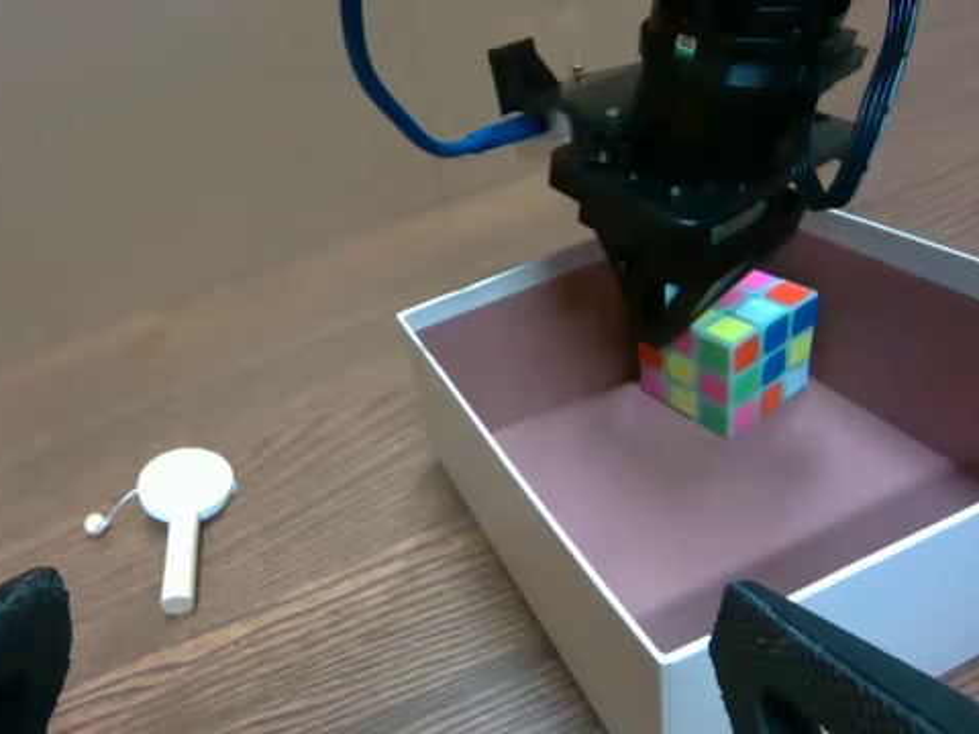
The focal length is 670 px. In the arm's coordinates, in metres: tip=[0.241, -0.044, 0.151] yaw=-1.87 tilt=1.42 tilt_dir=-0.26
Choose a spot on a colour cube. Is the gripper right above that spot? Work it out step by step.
Colour cube: pixel (727, 374)
Spot straight below the gripper: below the picture
Gap right in the picture ≈ 0.123 m
Gap up in the picture ≈ 0.181 m
Picture right, in the arm's axes = (cos(yaw), sin(yaw)) = (cos(-1.87), sin(-1.87)) = (-0.295, -0.956)
Picture up, in the arm's axes = (-sin(yaw), cos(yaw)) = (0.956, -0.295)
Move = gap right × picture right + gap up × picture up = 0.123 × (-0.295, -0.956) + 0.181 × (0.956, -0.295) = (0.137, -0.171) m
Goal = tip + move = (0.241, -0.044) + (0.137, -0.171) = (0.378, -0.215) m
Length of the move = √(0.137² + (-0.171)²) = 0.219 m
Lined up (within 0.02 m)? 0.219 ≥ 0.02, so no
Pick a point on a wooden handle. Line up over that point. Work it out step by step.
Wooden handle: pixel (182, 527)
Spot straight below the gripper: below the picture
Gap right in the picture ≈ -0.143 m
Gap up in the picture ≈ 0.166 m
Picture right, in the arm's axes = (cos(yaw), sin(yaw)) = (cos(-1.87), sin(-1.87)) = (-0.295, -0.956)
Picture up, in the arm's axes = (-sin(yaw), cos(yaw)) = (0.956, -0.295)
Move = gap right × picture right + gap up × picture up = -0.143 × (-0.295, -0.956) + 0.166 × (0.956, -0.295) = (0.201, 0.088) m
Goal = tip + move = (0.241, -0.044) + (0.201, 0.088) = (0.442, 0.044) m
Length of the move = √(0.201² + 0.088²) = 0.219 m
Already lined up (within 0.02 m)? 0.219 ≥ 0.02, so no
